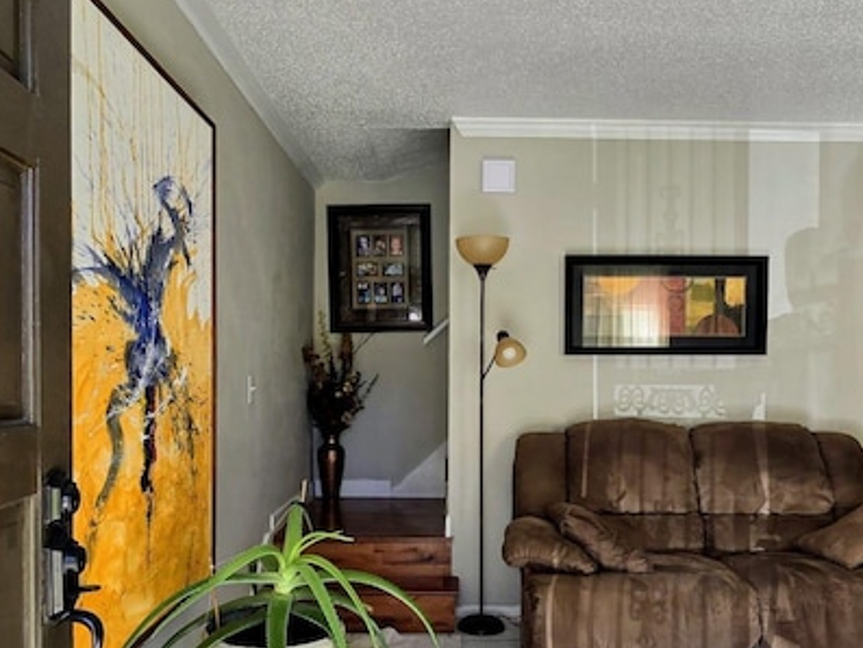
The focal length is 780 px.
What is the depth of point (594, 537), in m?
3.14
